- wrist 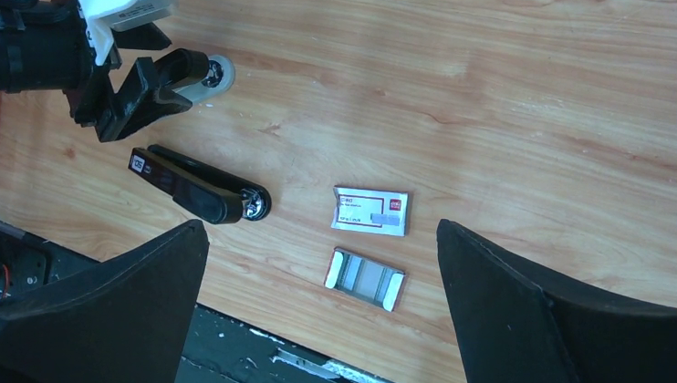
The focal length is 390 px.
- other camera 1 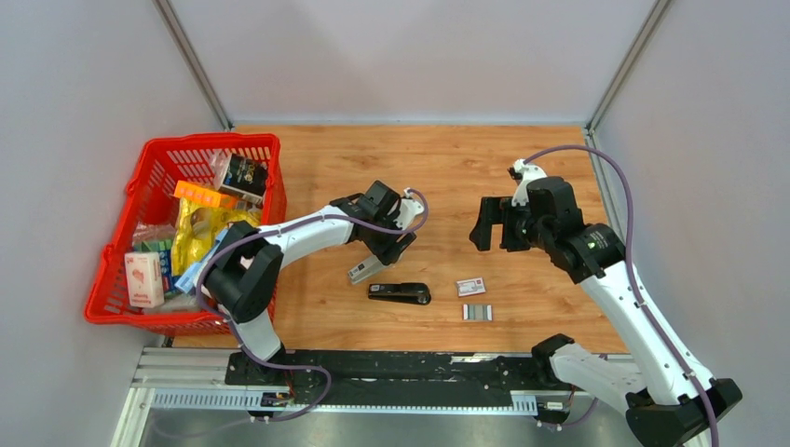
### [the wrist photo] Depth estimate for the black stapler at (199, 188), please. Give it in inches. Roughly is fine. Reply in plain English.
Roughly 13 inches.

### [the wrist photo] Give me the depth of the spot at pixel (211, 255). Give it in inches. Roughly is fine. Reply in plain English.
I'd say 16 inches.

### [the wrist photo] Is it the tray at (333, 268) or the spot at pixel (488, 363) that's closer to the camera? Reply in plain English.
The spot at pixel (488, 363) is nearer.

